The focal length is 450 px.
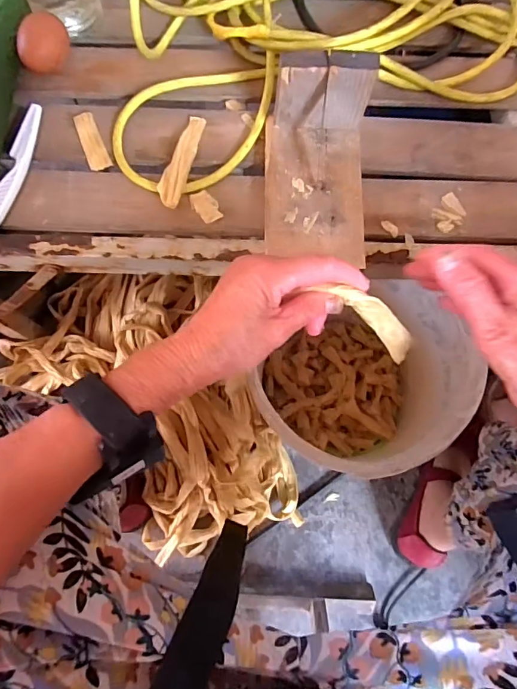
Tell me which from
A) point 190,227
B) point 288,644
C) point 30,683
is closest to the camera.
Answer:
point 30,683

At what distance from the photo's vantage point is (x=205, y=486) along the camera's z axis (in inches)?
24.65

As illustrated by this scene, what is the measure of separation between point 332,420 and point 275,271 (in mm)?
407

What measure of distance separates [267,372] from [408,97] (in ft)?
1.338

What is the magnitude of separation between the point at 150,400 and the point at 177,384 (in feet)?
0.059

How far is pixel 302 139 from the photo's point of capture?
0.404 metres

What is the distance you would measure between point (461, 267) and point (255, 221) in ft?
0.638

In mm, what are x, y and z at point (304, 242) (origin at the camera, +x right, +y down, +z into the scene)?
(40, -87, 379)

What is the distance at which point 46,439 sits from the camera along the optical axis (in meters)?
0.246

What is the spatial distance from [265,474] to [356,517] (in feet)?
0.502

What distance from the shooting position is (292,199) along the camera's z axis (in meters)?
0.389

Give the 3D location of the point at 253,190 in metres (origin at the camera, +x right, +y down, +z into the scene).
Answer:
(-0.005, -0.145, 0.415)

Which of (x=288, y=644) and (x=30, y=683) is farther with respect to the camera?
(x=288, y=644)

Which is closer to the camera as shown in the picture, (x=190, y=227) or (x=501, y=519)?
(x=501, y=519)

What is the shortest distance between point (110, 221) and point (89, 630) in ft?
1.023

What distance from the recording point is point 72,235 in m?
0.398

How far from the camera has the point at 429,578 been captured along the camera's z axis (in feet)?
2.153

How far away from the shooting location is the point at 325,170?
0.399 metres

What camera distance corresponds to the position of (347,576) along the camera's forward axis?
0.659 meters

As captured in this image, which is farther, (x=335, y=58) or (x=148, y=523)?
(x=148, y=523)

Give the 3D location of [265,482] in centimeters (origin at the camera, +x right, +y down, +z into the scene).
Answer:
(1.1, 20.6, 67.0)

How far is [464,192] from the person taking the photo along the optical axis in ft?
1.367

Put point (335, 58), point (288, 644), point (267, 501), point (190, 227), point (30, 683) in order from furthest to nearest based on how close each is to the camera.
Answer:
point (267, 501) → point (190, 227) → point (335, 58) → point (288, 644) → point (30, 683)
